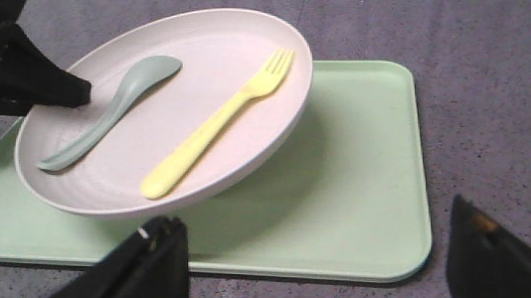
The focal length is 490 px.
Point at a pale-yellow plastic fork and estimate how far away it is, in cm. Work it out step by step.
Position in the image: (175, 165)
Opposite edges: (145, 196), (293, 53)
Size in the image = √((293 - 145)² + (196 - 53)²) = 206 px
True size ≈ 15.9 cm
Depth = focal length × true size / size in the image = 490 × 15.9 / 206 = 37.8 cm
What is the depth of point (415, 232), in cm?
34.2
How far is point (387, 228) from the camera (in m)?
0.347
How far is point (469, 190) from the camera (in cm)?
37.5
